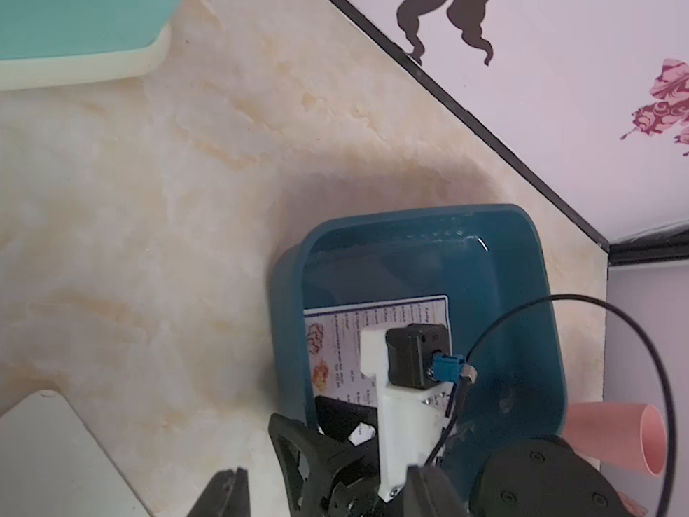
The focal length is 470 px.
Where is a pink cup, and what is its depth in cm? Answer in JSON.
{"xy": [618, 432], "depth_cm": 59.2}
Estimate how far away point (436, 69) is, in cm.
61.7
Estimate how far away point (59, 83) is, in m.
0.32
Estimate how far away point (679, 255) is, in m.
0.79
